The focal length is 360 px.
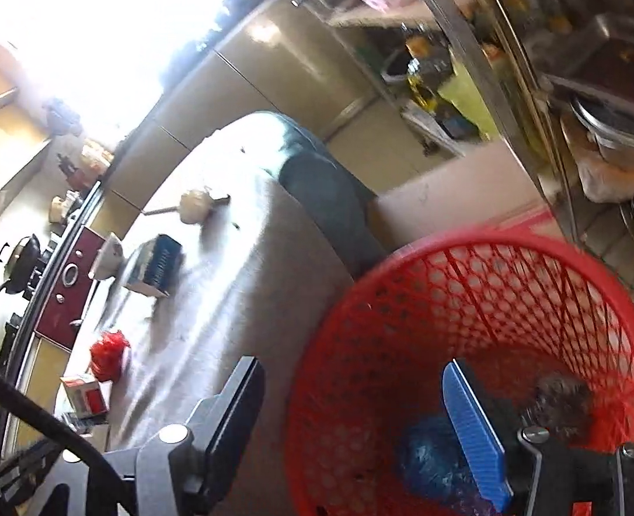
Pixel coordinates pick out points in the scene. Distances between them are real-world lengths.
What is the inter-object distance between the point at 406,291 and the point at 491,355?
0.353ft

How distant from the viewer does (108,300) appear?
2.256 feet

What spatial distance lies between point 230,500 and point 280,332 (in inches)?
5.11

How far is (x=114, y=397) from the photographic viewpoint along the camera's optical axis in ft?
1.299

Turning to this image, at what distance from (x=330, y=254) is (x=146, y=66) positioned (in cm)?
222.5

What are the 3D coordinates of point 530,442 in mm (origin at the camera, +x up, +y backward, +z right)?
(-42, -64, 48)

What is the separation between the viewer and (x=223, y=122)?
1.552 meters

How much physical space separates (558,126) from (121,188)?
1.838m

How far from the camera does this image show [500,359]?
28.0cm

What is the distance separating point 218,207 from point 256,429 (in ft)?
0.943

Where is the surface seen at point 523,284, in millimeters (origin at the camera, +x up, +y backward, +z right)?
(-18, -224, 145)

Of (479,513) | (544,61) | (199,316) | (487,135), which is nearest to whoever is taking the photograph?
(479,513)

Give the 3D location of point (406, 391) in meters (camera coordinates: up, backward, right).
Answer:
(-0.117, -0.292, 0.077)

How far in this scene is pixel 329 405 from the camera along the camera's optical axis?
257 mm

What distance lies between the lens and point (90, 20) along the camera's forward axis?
1.510 metres

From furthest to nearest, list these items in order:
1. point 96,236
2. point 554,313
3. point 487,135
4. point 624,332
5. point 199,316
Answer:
point 96,236 > point 487,135 > point 199,316 > point 554,313 > point 624,332

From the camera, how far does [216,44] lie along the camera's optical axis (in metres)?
1.344

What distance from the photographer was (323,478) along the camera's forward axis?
219 millimetres

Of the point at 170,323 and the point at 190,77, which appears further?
the point at 190,77

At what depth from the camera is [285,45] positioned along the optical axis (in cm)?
138.6

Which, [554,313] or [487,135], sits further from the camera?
[487,135]

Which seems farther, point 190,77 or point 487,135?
point 190,77

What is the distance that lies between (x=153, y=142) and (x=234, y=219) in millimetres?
1466
